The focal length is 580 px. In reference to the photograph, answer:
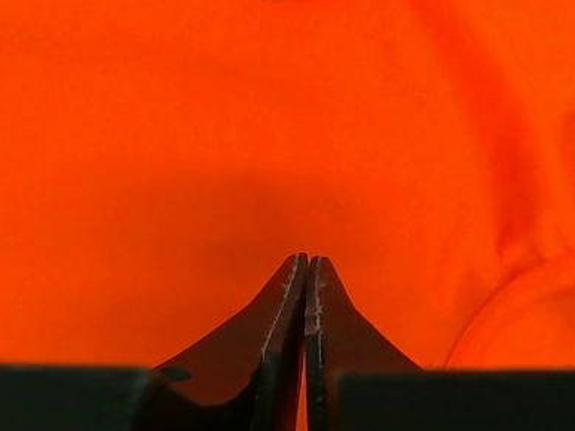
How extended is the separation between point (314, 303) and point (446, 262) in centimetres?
14.6

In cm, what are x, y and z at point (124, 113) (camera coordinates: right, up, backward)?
(-6.7, 4.2, -24.3)

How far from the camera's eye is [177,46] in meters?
0.242

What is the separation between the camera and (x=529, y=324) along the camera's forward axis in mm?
242

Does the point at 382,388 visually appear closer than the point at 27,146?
Yes

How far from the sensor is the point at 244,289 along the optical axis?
244mm

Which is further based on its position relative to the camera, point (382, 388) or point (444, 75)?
point (444, 75)

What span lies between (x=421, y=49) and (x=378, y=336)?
175 millimetres

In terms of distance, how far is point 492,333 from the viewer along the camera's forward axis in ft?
0.797

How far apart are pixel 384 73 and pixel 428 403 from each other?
8.74 inches

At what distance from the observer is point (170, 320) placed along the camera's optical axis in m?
0.245

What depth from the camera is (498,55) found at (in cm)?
23.4

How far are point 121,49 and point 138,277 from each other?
93mm

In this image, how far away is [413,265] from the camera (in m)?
0.244

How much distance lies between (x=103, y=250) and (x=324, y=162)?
98 millimetres

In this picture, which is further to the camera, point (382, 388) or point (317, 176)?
point (317, 176)

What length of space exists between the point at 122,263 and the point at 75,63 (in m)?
0.084

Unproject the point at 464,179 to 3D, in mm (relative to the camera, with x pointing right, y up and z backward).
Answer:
(75, 15, -242)

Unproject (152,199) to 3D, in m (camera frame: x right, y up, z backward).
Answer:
(-0.055, 0.007, -0.245)

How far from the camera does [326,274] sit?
0.432 feet

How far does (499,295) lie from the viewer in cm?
24.2
